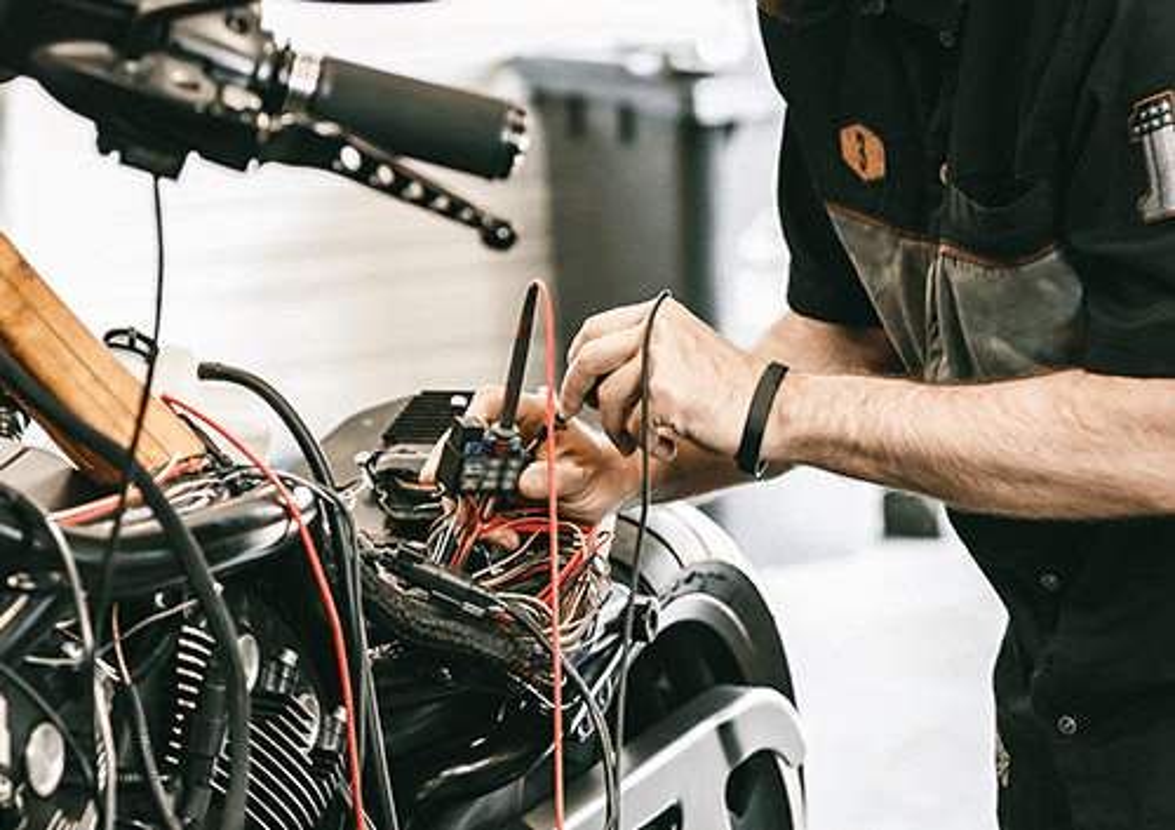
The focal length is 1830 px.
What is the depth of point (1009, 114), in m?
1.513
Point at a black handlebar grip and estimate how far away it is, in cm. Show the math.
Location: (421, 118)
Edge pixels: (318, 88), (522, 149)
Size in pixels = √((522 − 318)² + (149 − 88)²) = 213 px
True size ≈ 11.4 cm
Depth = focal length × true size ÷ size in pixels = 1830 × 11.4 ÷ 213 = 97.9 cm
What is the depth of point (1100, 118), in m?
1.392
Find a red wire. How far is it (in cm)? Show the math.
Location: (323, 591)
Edge pixels: (172, 398), (360, 826)
Size in pixels = √((360 − 172)² + (826 − 398)²) = 467 px
True size ≈ 30.6 cm
Depth = focal length × true size ÷ size in pixels = 1830 × 30.6 ÷ 467 = 119.9 cm
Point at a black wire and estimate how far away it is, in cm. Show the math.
Location: (137, 422)
Edge pixels: (99, 633), (156, 177)
Size in pixels = √((156 − 99)² + (633 − 177)²) = 460 px
True size ≈ 25.9 cm
Depth = focal length × true size ÷ size in pixels = 1830 × 25.9 ÷ 460 = 103.0 cm
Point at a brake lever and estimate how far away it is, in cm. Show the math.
Location: (374, 172)
Edge pixels: (271, 128), (515, 233)
Size in pixels = √((515 − 271)² + (233 − 128)²) = 266 px
True size ≈ 14.3 cm
Depth = focal length × true size ÷ size in pixels = 1830 × 14.3 ÷ 266 = 98.4 cm
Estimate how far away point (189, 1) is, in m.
0.950
